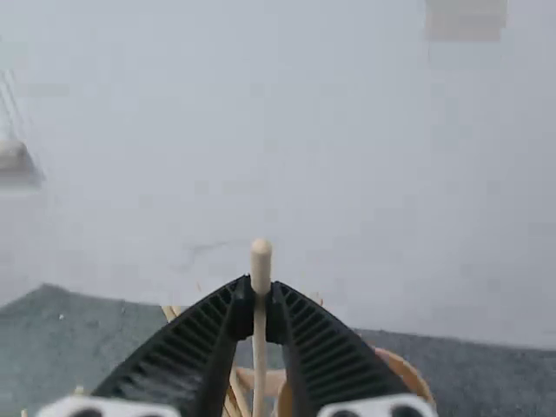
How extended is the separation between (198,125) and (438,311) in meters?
0.344

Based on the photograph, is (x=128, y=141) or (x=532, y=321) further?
(x=128, y=141)

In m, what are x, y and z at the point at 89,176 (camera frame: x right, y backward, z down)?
(-0.267, -0.529, -0.044)

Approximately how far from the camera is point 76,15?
42.5 cm

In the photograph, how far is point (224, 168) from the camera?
1.471ft

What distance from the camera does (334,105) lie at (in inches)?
14.58

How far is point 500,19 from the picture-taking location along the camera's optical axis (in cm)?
29.2

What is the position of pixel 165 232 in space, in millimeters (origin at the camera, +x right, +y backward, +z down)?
(-165, -531, 31)

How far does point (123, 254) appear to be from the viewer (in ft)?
1.914

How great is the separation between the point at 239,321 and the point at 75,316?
0.577m

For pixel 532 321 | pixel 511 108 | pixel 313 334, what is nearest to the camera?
pixel 313 334

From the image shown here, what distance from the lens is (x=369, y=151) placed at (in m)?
0.380

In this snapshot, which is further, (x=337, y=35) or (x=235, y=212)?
(x=235, y=212)

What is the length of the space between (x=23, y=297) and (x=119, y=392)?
717 millimetres

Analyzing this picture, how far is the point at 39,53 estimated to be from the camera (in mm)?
463

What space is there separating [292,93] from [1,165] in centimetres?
46.9

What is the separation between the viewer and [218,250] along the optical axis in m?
0.515

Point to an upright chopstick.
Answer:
[261,254]
